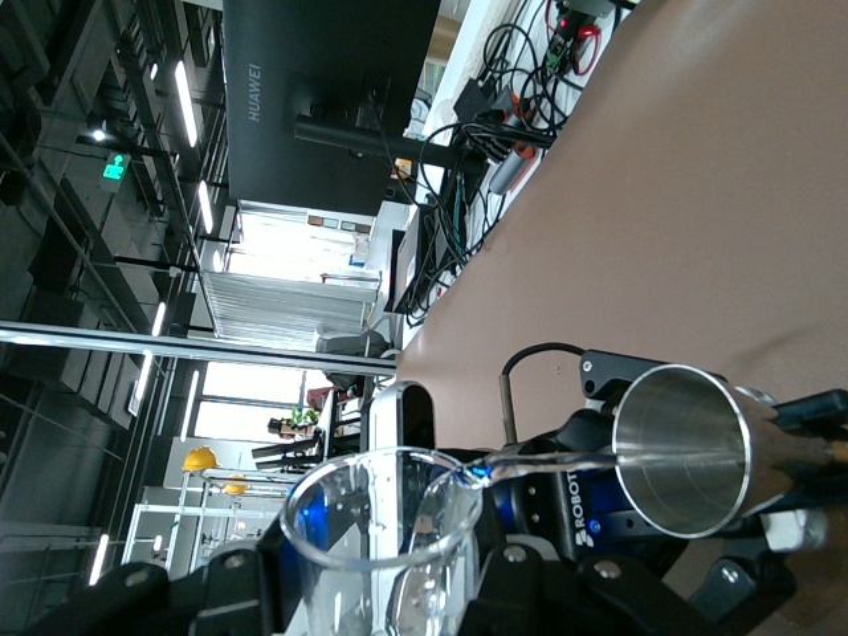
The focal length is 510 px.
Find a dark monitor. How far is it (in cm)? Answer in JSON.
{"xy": [325, 60], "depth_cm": 82.2}
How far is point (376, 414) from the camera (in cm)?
28.6
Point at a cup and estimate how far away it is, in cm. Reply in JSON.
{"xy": [392, 569], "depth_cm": 11.1}
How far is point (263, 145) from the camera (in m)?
0.94
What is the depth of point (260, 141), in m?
0.94
